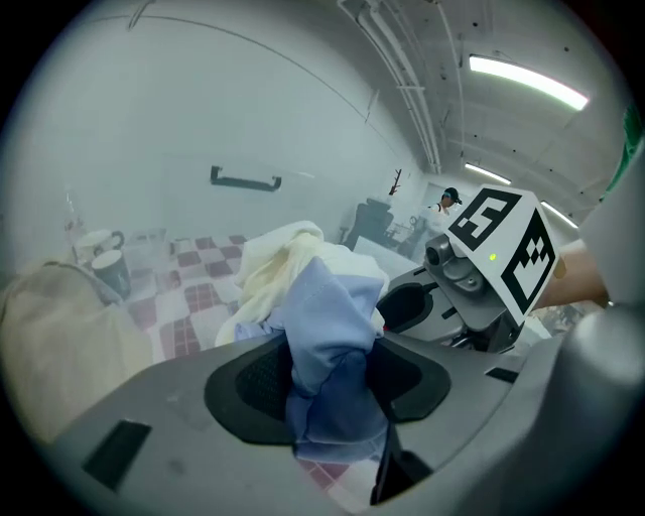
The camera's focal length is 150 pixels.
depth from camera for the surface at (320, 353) 68 mm
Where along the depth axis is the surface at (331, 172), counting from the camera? 1704 mm
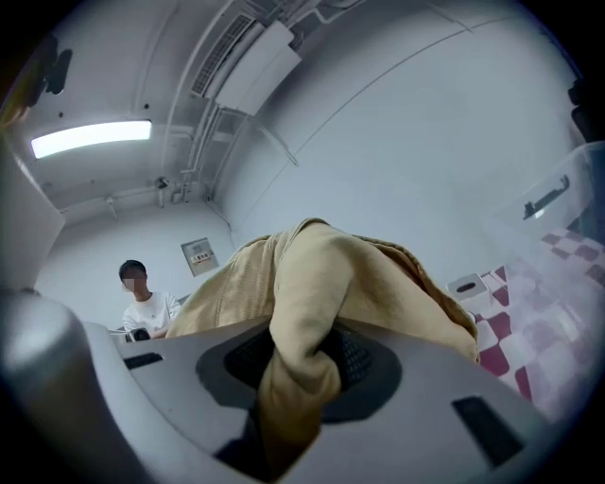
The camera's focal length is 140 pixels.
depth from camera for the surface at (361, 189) 1149 mm
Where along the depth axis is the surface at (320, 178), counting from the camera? 1326 mm
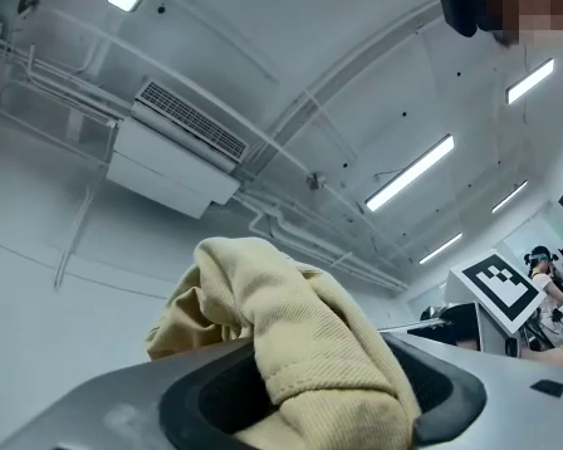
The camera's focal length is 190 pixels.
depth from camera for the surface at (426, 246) 4212 mm
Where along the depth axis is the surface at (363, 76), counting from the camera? 1611 mm
